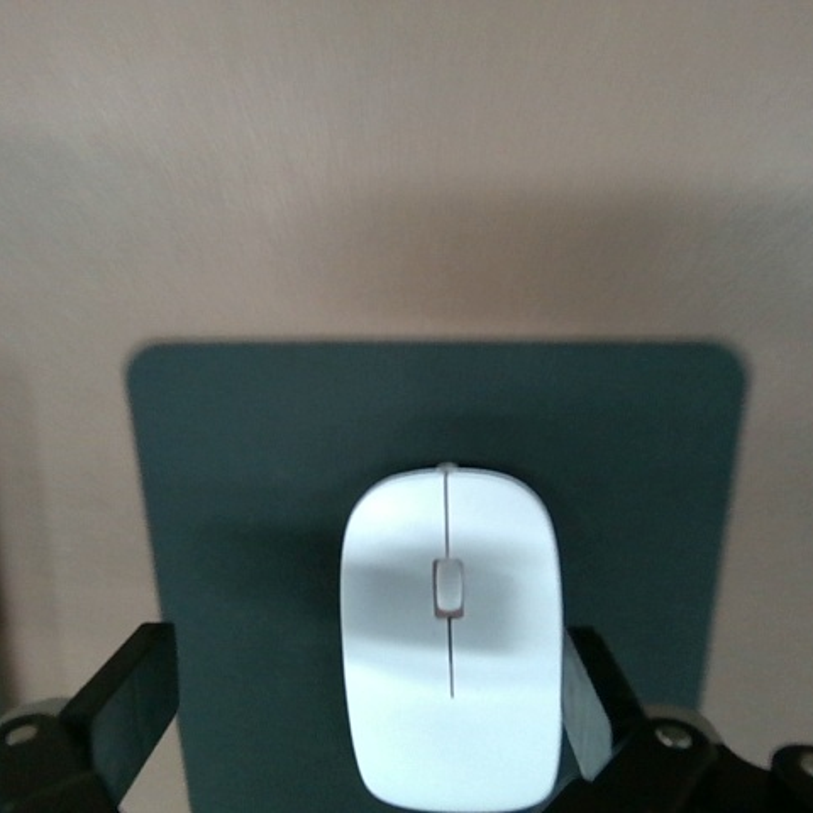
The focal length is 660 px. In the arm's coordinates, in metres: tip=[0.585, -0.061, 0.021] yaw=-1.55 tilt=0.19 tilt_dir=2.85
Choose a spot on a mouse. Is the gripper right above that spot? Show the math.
Mouse: pixel (451, 636)
Going straight down, the gripper lands at: (373, 637)
Offset right in the picture ~ 0.021 m
Offset up in the picture ~ 0.001 m
Picture right, in the arm's axes = (cos(yaw), sin(yaw)) = (cos(-1.55), sin(-1.55)) = (0.021, -1.000)
Picture up, in the arm's axes = (-sin(yaw), cos(yaw)) = (1.000, 0.021)
Move = offset right * picture right + offset up * picture up = 0.021 * (0.021, -1.000) + 0.001 * (1.000, 0.021) = (0.001, -0.021) m
Goal = tip + move = (0.585, -0.061) + (0.001, -0.021) = (0.586, -0.082) m
Length of the move = sqrt(0.001**2 + (-0.021)**2) = 0.021 m
Lined up (within 0.02 m)? 0.021 >= 0.02, so no
